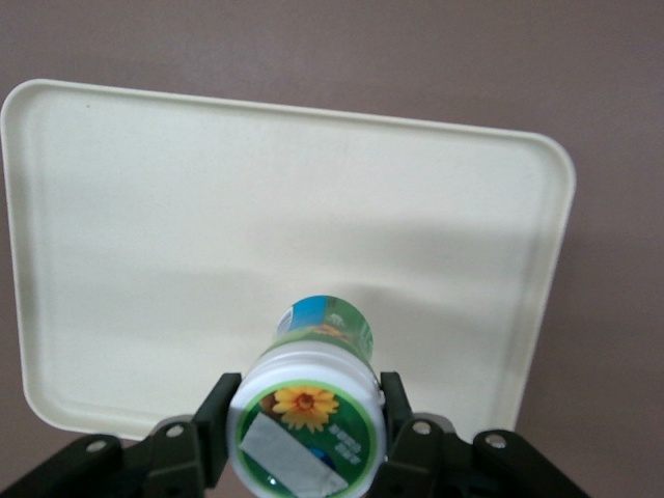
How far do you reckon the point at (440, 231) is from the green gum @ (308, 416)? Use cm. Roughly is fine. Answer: 18 cm
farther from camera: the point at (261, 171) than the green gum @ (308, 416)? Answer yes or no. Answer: yes
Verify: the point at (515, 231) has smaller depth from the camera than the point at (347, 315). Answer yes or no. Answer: no
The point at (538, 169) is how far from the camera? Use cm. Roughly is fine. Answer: 26 cm
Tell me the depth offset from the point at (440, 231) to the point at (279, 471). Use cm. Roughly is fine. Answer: -15 cm
